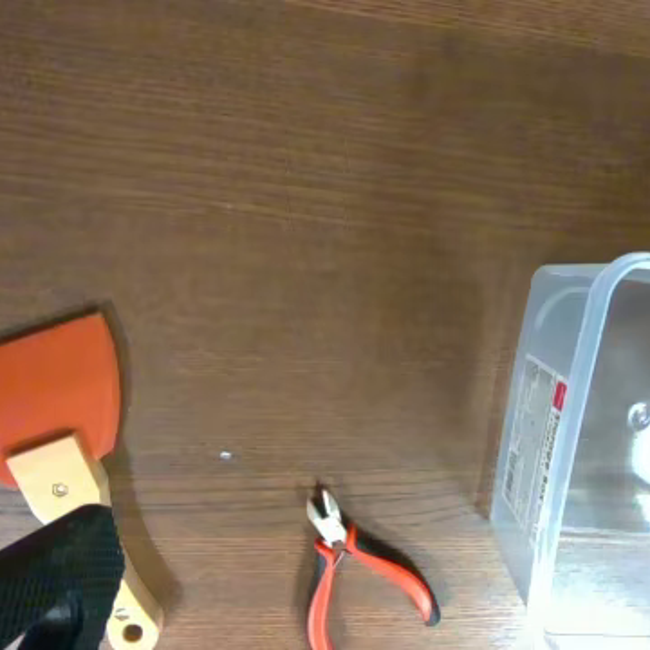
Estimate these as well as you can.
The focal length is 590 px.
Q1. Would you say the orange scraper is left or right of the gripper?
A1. left

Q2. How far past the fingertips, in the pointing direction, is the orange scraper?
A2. 172mm

